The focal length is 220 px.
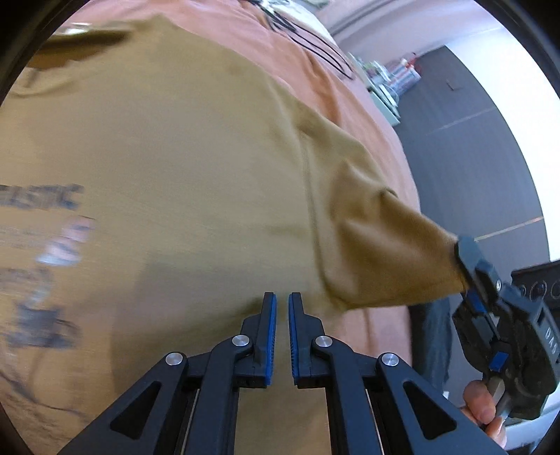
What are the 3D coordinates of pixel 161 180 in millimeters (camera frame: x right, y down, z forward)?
(-68, -35, 106)

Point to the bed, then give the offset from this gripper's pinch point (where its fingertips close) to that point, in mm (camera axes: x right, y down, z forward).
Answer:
(350, 105), offset (102, -236, 132)

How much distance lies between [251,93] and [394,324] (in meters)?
0.312

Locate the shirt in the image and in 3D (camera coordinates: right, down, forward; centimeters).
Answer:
(182,168), at (-6.0, -4.4, 11.5)

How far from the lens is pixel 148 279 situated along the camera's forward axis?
0.298 ft

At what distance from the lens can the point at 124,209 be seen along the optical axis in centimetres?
9.0

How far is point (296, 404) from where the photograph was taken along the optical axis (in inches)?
4.81

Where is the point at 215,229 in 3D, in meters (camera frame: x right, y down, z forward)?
(-0.039, -0.007, 0.121)

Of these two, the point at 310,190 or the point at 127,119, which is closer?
the point at 127,119

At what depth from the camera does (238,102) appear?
0.483ft

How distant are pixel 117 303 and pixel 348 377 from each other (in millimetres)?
101

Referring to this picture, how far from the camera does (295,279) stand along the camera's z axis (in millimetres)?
144

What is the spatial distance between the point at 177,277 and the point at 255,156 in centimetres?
10.1

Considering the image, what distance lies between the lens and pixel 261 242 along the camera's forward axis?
0.138 meters

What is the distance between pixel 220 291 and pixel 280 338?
0.052 metres

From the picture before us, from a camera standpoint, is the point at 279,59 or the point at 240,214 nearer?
the point at 240,214

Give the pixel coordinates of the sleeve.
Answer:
[392,252]

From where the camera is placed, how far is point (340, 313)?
16.9cm

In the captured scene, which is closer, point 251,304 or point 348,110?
point 251,304

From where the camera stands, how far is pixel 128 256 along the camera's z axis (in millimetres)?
87
